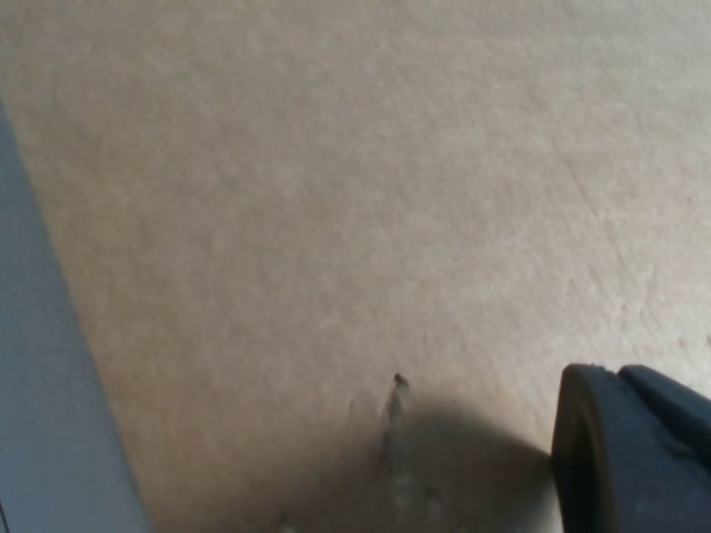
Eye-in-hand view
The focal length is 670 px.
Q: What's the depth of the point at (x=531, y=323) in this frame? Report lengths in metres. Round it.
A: 0.14 metres.
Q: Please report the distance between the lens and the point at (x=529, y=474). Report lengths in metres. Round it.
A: 0.12 metres.
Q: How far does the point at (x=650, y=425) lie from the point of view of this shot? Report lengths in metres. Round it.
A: 0.09 metres.
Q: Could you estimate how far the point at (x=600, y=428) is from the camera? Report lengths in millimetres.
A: 93 millimetres.
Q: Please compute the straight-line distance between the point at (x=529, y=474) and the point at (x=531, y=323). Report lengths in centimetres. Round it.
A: 3 centimetres.
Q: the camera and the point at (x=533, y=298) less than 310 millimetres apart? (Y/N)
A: Y.
